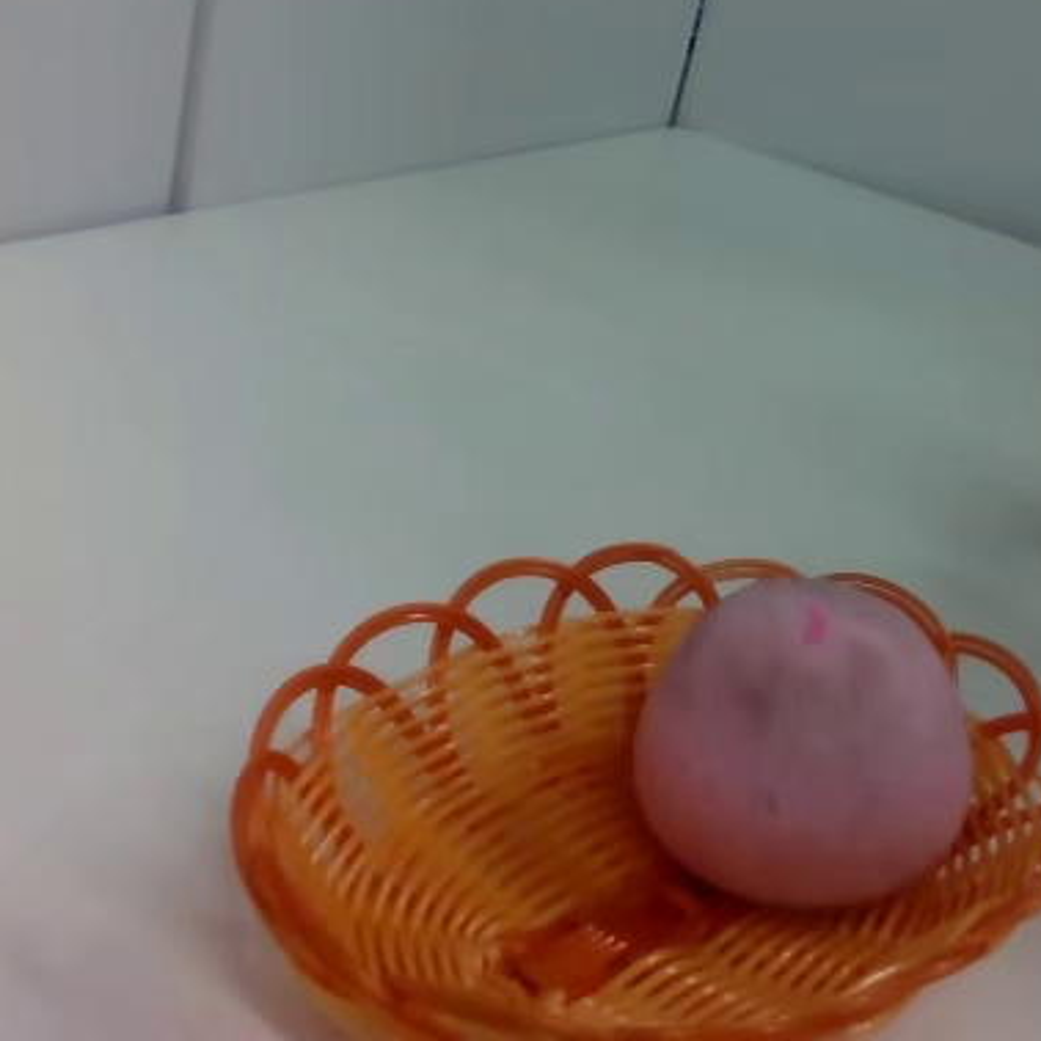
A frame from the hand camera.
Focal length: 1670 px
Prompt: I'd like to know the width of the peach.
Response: 6.1 cm.

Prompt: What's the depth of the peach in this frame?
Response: 29.3 cm.

